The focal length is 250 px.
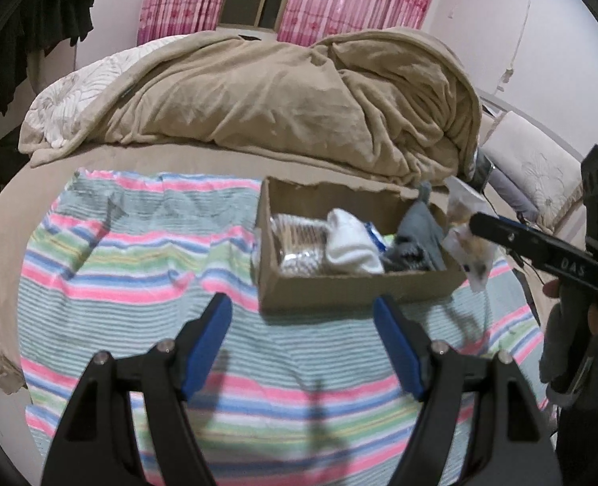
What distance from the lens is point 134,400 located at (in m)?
0.130

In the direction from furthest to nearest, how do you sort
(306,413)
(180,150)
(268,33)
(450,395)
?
(268,33) > (180,150) > (306,413) > (450,395)

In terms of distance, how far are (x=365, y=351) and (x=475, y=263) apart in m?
0.128

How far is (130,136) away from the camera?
36.3 centimetres

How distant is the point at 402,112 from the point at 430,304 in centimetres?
43.1

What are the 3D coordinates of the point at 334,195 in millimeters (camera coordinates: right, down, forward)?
(41, -54, 277)

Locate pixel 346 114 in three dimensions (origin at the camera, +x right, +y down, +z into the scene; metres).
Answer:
(0.098, -0.262, 0.443)

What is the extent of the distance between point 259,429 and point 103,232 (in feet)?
0.855

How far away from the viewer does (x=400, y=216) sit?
31.6cm

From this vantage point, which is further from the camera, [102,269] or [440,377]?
[102,269]

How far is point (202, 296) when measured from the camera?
0.177 metres

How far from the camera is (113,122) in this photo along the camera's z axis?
1.124 ft

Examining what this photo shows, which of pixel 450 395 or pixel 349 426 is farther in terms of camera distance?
pixel 349 426

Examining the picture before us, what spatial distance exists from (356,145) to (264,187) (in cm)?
31.3

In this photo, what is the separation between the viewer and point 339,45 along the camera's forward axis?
489 mm

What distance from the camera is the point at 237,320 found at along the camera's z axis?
185 mm

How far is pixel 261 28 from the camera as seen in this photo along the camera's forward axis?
6.052 feet

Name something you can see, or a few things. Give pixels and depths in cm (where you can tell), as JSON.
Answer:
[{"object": "striped cloth", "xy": [123, 257], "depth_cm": 21.1}, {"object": "clear packet", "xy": [298, 241]}, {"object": "grey garment", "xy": [419, 233], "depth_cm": 24.7}, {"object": "cardboard box", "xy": [353, 287], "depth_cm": 19.5}, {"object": "bunched tan blanket", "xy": [302, 98], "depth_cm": 41.4}]
